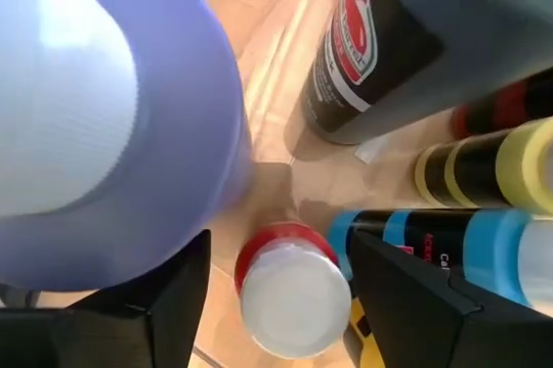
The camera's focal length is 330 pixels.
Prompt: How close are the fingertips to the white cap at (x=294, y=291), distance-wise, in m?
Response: 0.031 meters

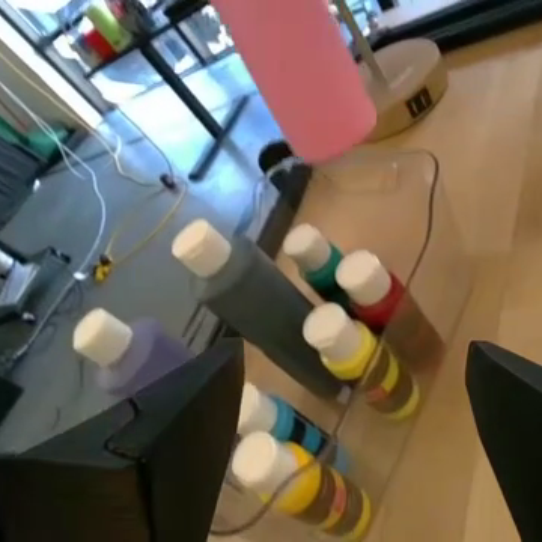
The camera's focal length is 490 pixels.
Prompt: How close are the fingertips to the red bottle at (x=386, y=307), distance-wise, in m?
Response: 0.187 meters

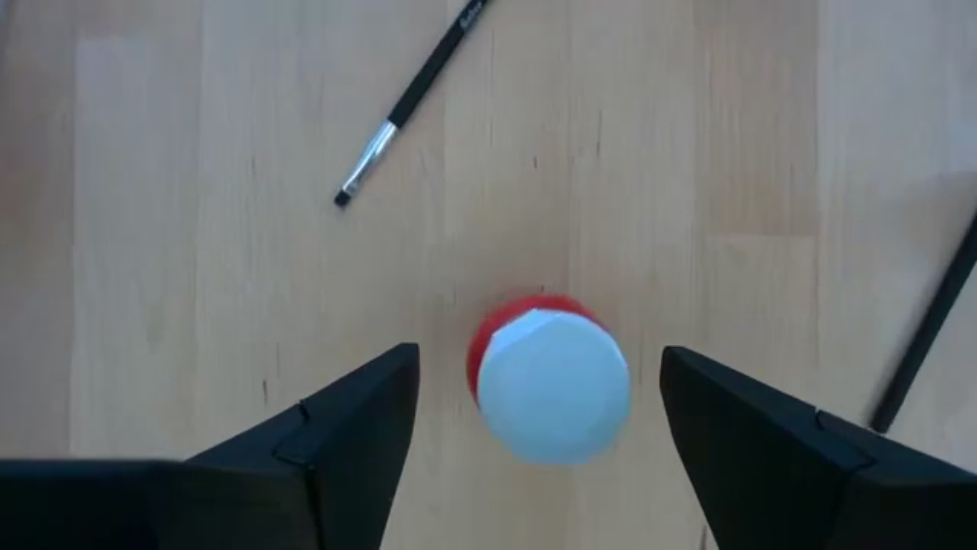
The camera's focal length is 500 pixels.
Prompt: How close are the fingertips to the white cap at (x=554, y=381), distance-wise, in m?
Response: 0.025 meters

